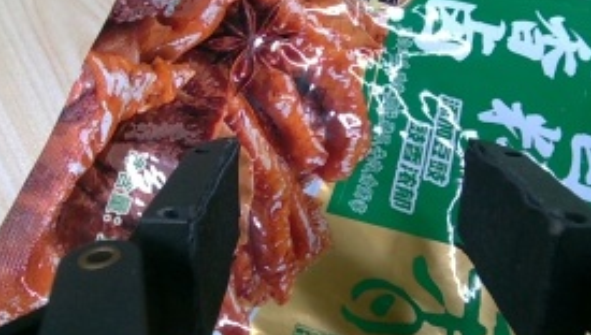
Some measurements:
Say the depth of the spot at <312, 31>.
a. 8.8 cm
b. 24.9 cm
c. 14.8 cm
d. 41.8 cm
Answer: c. 14.8 cm
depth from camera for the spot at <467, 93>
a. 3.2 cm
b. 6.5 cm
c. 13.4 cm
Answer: c. 13.4 cm
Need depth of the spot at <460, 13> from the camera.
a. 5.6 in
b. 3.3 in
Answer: a. 5.6 in
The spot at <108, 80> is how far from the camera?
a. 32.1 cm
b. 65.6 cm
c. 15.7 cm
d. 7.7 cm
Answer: c. 15.7 cm
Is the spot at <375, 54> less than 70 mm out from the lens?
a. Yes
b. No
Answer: b. No
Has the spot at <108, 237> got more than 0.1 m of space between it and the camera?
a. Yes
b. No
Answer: a. Yes
